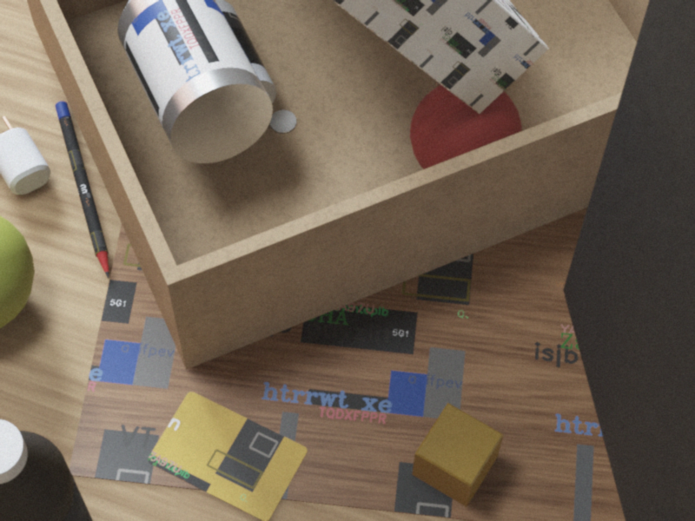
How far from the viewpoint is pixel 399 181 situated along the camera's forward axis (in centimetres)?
89.1

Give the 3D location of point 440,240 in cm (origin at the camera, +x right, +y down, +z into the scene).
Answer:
(6.0, -1.3, 96.6)

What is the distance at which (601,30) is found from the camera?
1087 millimetres

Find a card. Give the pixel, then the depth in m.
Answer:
(228, 456), 0.935 m

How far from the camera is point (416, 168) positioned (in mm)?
1032

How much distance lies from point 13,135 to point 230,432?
257 millimetres

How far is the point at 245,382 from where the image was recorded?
0.96 metres

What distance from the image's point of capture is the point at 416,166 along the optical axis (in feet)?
3.39

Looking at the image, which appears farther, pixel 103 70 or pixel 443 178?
pixel 103 70

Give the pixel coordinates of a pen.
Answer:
(82, 185)

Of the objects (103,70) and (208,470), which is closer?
(208,470)

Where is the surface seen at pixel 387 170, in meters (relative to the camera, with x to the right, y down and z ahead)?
(0.028, -0.062, 1.031)

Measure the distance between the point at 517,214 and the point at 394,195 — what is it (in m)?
0.13

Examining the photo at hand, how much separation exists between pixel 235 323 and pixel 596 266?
0.27 metres

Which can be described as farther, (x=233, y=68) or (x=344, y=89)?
(x=344, y=89)

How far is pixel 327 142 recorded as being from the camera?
1041 mm

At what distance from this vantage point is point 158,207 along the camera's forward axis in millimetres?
1016

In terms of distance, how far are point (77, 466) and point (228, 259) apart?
0.576ft

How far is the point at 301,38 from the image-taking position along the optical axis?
3.551 feet
